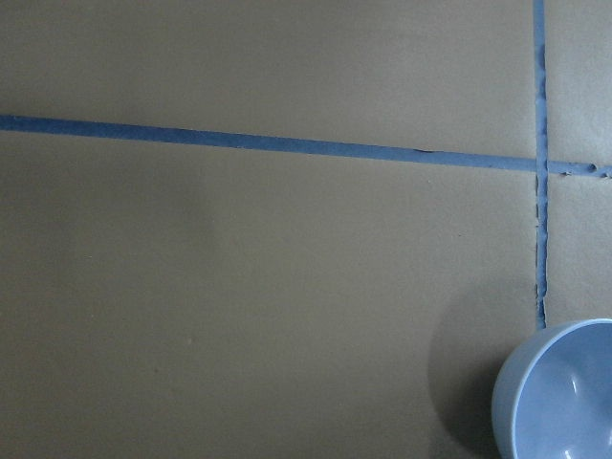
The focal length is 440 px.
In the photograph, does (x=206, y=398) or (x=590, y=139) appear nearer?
(x=206, y=398)

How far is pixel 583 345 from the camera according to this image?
31.3 cm

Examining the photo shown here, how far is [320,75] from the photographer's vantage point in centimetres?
31.8

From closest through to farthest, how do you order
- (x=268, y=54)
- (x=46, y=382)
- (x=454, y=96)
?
(x=46, y=382)
(x=268, y=54)
(x=454, y=96)

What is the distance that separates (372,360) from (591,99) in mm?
276

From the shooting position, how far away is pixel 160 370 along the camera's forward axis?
11.32 inches

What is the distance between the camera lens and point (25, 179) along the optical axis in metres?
0.279

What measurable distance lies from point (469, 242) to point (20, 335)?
0.310 m

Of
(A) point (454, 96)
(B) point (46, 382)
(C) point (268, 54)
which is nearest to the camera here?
(B) point (46, 382)

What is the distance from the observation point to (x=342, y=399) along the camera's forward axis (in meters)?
0.309

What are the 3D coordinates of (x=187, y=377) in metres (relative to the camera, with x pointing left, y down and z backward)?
(0.077, 0.095, -0.290)

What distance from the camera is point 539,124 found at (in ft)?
1.149

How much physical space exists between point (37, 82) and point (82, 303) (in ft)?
0.472

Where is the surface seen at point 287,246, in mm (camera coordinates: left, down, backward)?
(13, 10, -308)

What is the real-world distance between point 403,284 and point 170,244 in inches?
6.48

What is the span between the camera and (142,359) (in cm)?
28.6

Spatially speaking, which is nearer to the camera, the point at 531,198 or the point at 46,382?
the point at 46,382

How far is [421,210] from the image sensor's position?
1.075 ft

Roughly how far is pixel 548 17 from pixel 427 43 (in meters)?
0.110

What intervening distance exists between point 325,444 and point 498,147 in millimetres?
253

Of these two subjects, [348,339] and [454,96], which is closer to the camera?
[348,339]

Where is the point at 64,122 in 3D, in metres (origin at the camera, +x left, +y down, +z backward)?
(0.155, -0.070, -0.284)

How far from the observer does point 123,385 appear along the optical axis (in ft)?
0.928
